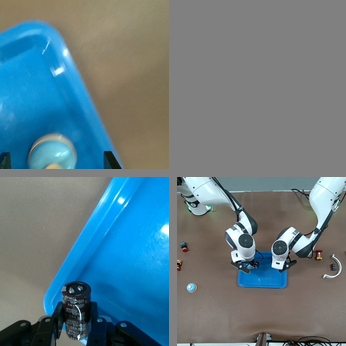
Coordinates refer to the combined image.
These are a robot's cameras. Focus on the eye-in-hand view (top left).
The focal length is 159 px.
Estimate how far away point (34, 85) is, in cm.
21.2
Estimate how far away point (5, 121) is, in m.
0.215
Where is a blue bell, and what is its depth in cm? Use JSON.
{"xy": [52, 160], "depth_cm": 18.4}
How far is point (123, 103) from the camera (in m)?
0.229
